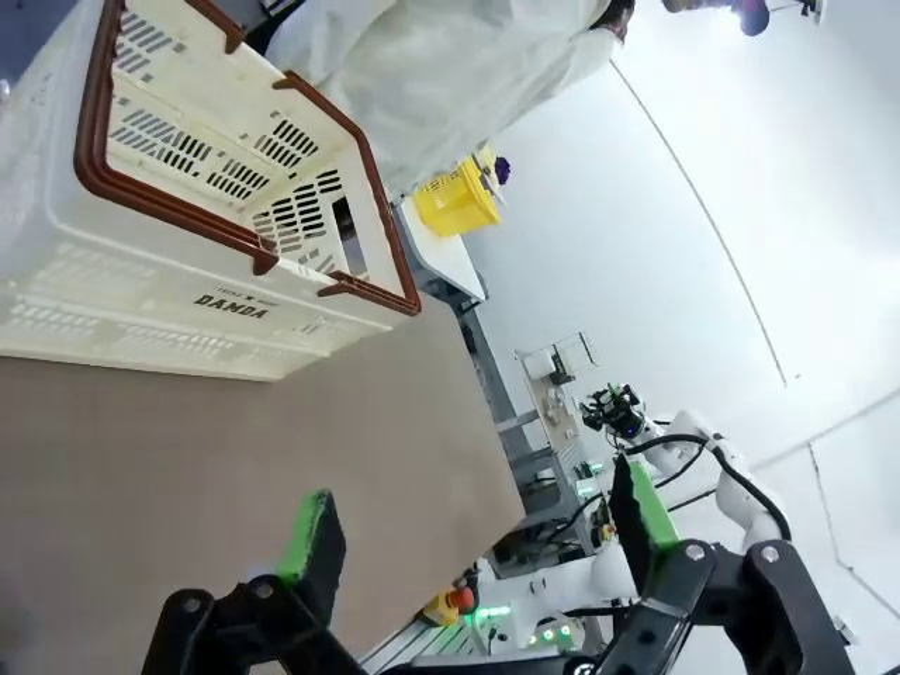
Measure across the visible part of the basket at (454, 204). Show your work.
Real size ~ 21.9 cm
Edge pixels: (422, 218), (485, 189)
Size in the image = sqrt((485 - 422)**2 + (218 - 189)**2) = 69 px
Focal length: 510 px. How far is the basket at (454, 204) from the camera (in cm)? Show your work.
Distance = focal length * real size / size in the image = 510 * 21.9 / 69 = 161.9 cm
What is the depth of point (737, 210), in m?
3.85
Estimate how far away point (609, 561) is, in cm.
93.8
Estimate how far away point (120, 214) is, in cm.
21.5
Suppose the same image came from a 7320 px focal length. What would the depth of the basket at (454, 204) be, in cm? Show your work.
Distance = focal length * real size / size in the image = 7320 * 21.9 / 69 = 2323.3 cm
